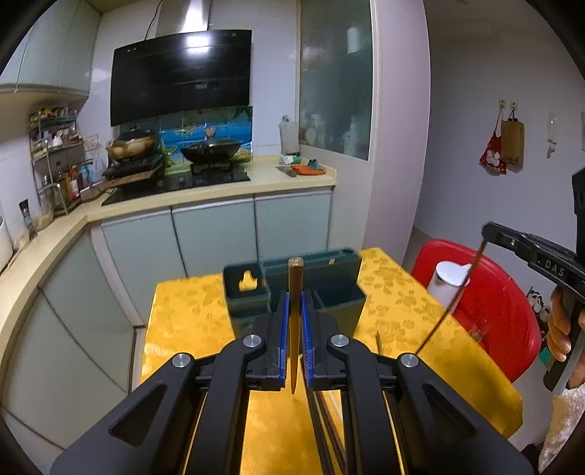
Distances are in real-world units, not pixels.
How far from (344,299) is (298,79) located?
144.4cm

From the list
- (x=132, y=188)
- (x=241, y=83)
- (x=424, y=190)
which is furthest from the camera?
(x=424, y=190)

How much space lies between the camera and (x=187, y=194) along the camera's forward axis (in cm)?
84.3

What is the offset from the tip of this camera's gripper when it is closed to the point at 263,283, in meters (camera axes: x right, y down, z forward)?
(-0.042, 0.024, 0.192)

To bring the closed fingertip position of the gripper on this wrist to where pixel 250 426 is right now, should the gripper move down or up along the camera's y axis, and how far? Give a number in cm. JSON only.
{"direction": "down", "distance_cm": 23.2}

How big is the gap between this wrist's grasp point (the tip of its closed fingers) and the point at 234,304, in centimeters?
15.4

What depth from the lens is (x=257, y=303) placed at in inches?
10.62

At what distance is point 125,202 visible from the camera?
0.771 meters

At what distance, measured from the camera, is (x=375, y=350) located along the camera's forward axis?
0.366 m

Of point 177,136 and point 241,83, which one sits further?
point 177,136

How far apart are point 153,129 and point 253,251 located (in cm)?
99.8

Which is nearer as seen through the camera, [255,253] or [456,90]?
[255,253]

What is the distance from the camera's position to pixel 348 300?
38.3cm

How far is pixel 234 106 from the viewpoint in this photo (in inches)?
42.96

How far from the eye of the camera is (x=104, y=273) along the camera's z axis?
32.51 inches

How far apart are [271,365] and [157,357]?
0.397m

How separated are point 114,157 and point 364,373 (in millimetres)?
1238

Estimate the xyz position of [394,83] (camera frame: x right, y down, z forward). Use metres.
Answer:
(0.385, -0.597, 0.625)

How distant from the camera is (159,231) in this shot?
86.2 centimetres

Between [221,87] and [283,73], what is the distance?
0.456 metres

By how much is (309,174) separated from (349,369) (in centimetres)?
108.1

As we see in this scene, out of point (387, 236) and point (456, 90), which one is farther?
point (456, 90)

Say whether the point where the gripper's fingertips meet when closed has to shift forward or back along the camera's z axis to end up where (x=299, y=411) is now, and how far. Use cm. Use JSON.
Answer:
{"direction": "forward", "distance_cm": 13.9}

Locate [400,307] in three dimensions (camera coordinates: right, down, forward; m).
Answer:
(0.249, 0.147, 0.461)

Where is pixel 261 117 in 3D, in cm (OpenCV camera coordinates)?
(-19.7, -81.0, 128.6)

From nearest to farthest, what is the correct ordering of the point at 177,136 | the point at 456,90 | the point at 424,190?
1. the point at 177,136
2. the point at 456,90
3. the point at 424,190

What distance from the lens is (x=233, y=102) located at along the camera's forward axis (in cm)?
107.8
